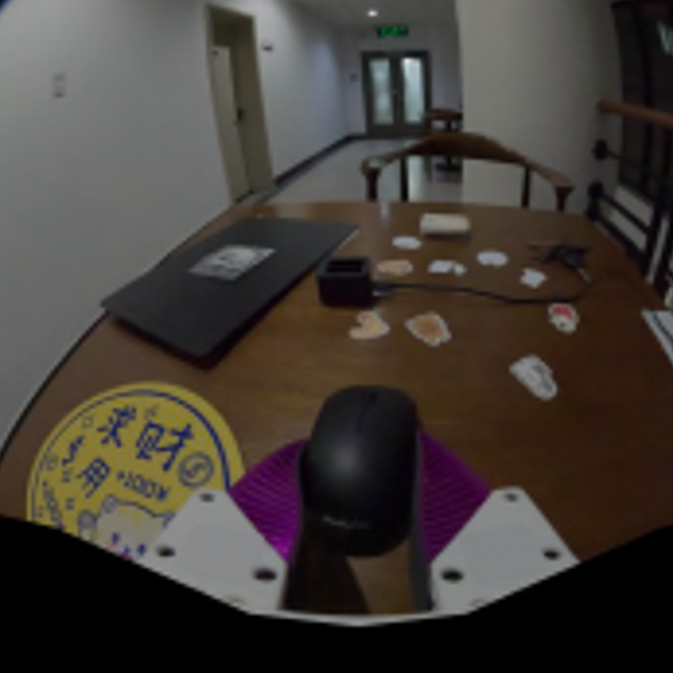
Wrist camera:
Point (531, 106) lies at roughly 95 cm from the camera.
Between point (266, 258) and point (507, 352), the one more in the foreground is point (507, 352).
The real-world distance between point (507, 352) and point (266, 258) is approximately 30 cm.
Point (375, 204) lies at roughly 57 cm from the camera.
Along the camera's viewing axis, point (352, 414) is 15 cm out.
Point (566, 79) sits 77 cm from the camera.
